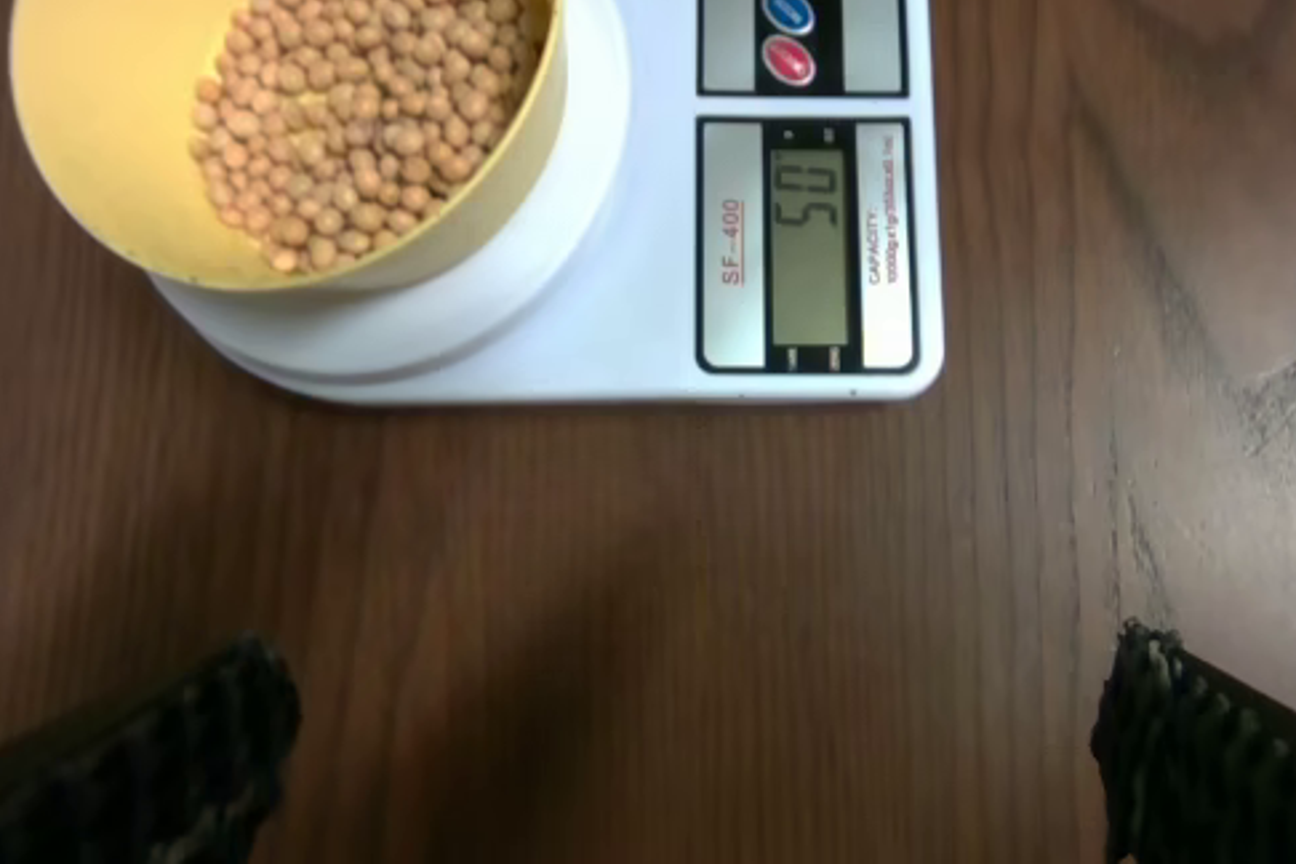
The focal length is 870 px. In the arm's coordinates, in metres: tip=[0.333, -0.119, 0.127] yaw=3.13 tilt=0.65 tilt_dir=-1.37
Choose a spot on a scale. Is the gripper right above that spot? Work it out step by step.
Scale: at (705, 268)
Going straight down, the gripper lands at: (777, 609)
Gap right in the picture ≈ -0.016 m
Gap up in the picture ≈ 0.083 m
Picture right, in the arm's axes = (cos(yaw), sin(yaw)) = (cos(3.13), sin(3.13)) = (-1.000, 0.012)
Picture up, in the arm's axes = (-sin(yaw), cos(yaw)) = (-0.012, -1.000)
Move = gap right × picture right + gap up × picture up = -0.016 × (-1.000, 0.012) + 0.083 × (-0.012, -1.000) = (0.015, -0.083) m
Target = tip + move = (0.333, -0.119) + (0.015, -0.083) = (0.348, -0.202) m
Distance to move = √(0.015² + (-0.083)²) = 0.084 m
Lined up (within 0.02 m)? 0.084 ≥ 0.02, so no
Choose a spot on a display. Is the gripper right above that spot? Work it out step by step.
Display: at (806, 193)
Going straight down, the gripper lands at: (777, 609)
Gap right in the picture ≈ 0.009 m
Gap up in the picture ≈ 0.103 m
Picture right, in the arm's axes = (cos(yaw), sin(yaw)) = (cos(3.13), sin(3.13)) = (-1.000, 0.012)
Picture up, in the arm's axes = (-sin(yaw), cos(yaw)) = (-0.012, -1.000)
Move = gap right × picture right + gap up × picture up = 0.009 × (-1.000, 0.012) + 0.103 × (-0.012, -1.000) = (-0.010, -0.103) m
Target = tip + move = (0.333, -0.119) + (-0.010, -0.103) = (0.323, -0.222) m
Distance to move = √((-0.010)² + (-0.103)²) = 0.103 m
Lined up (within 0.02 m)? 0.103 ≥ 0.02, so no
